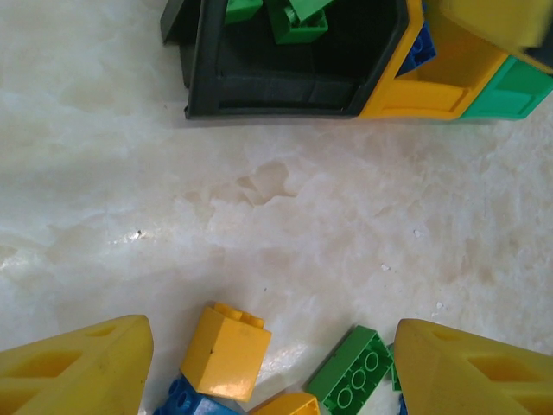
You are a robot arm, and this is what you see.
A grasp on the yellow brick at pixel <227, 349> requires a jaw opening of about 1.7 inches.
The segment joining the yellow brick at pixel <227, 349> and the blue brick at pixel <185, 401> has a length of 1.3 inches.
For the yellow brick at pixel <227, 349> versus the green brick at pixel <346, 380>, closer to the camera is the yellow brick.
